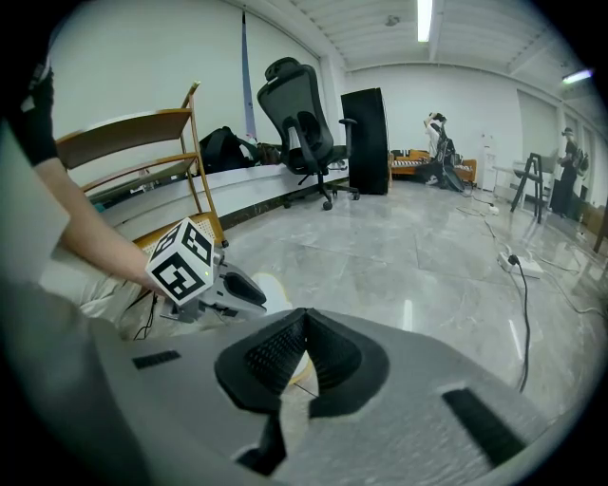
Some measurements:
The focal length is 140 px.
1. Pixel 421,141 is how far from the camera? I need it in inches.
91.2
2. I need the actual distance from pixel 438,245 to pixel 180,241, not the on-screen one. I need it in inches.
30.2
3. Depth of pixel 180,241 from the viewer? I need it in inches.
5.2
